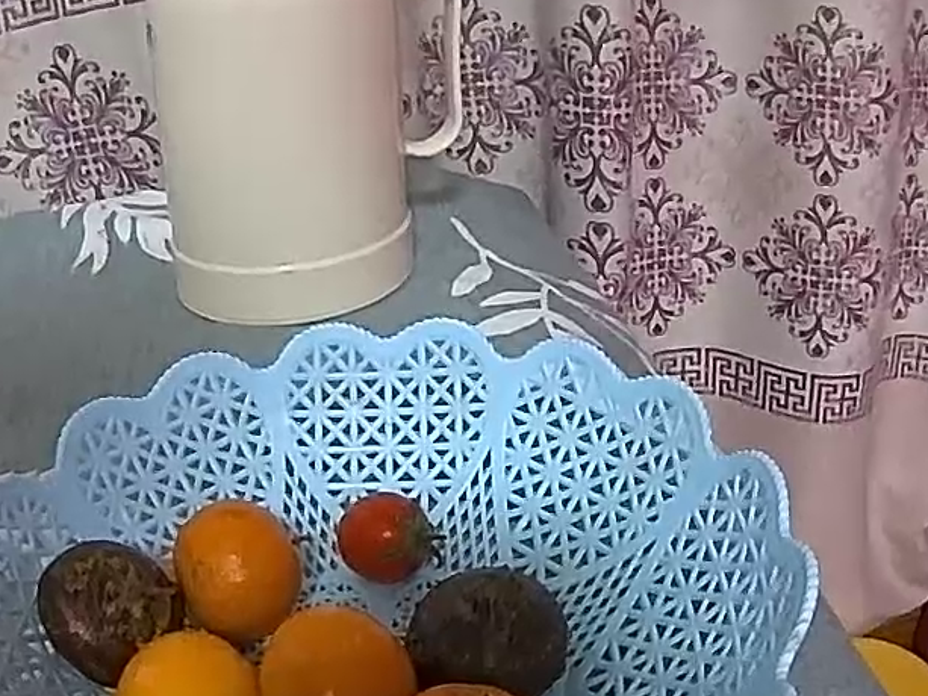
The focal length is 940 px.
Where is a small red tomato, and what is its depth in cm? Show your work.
Position in the image: (385, 536)
Edges: (345, 561), (425, 514)
Span in pixels = √((425 - 345)² + (561 - 514)²) = 93 px
Actual span ≈ 2.7 cm
Distance = focal length · actual span / span in pixels = 940 · 2.7 / 93 = 27.3 cm
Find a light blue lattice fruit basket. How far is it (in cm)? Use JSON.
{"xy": [544, 462], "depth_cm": 28.8}
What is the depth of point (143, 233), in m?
0.519
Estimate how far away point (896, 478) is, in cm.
96.0
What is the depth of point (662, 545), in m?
0.255
